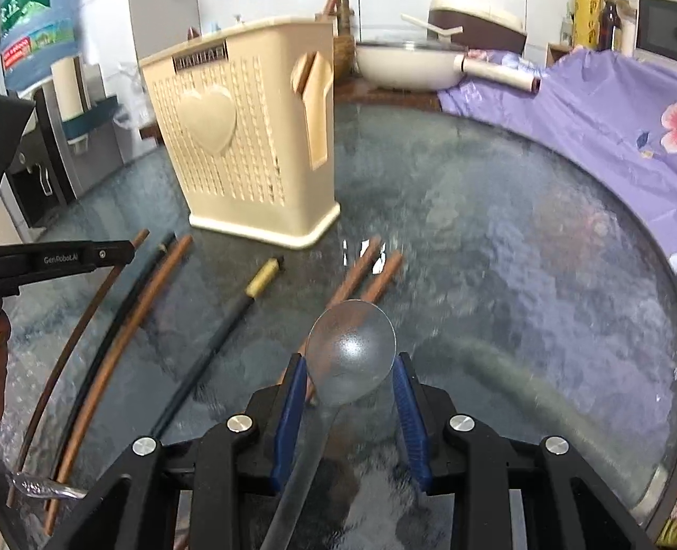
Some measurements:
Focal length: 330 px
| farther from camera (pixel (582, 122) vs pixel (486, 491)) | Pixel (582, 122) |
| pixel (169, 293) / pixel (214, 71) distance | 15.4 centimeters |
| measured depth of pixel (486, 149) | 38.3 centimeters |
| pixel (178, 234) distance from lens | 27.2 centimeters |
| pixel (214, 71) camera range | 16.2 centimeters |
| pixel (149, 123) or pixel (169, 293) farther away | Pixel (149, 123) |
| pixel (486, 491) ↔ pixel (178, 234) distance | 29.5 centimeters |
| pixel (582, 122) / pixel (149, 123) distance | 107.9 centimeters |
